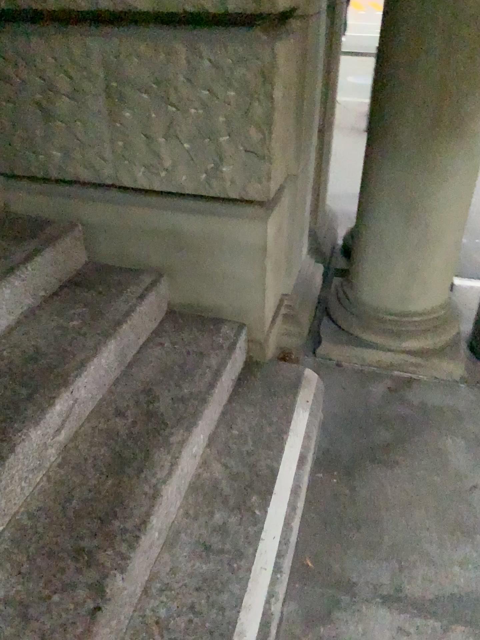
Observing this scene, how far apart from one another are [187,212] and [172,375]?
55cm

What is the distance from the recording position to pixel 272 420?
1.71 metres

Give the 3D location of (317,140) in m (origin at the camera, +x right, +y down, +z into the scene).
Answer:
(0.37, -0.82, 2.52)

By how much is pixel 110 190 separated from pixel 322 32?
1.19 metres

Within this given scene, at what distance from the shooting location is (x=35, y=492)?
1.27 metres

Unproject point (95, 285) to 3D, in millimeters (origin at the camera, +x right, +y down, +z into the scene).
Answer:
(-498, -97, 1833)

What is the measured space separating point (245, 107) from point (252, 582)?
4.18ft

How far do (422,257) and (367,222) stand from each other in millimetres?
249

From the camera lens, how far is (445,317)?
84.6 inches

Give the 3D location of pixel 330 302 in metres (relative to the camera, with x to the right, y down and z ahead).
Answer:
(0.39, -0.05, 2.30)

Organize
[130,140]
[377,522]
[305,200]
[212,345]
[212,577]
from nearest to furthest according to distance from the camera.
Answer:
[212,577] < [377,522] < [130,140] < [212,345] < [305,200]

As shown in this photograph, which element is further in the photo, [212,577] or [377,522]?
[377,522]

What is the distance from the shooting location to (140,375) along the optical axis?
1.67 meters

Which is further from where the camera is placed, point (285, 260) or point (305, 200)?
point (305, 200)

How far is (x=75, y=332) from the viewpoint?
1584mm

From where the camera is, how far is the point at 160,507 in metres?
1.32

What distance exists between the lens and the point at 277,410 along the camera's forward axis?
1.75 meters

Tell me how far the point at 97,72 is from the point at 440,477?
5.43 feet

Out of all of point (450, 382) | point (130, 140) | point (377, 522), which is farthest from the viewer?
point (450, 382)

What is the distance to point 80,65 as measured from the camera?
1.59 meters

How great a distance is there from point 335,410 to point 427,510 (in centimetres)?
50

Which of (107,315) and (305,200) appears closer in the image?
(107,315)

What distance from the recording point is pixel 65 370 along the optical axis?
1426 mm
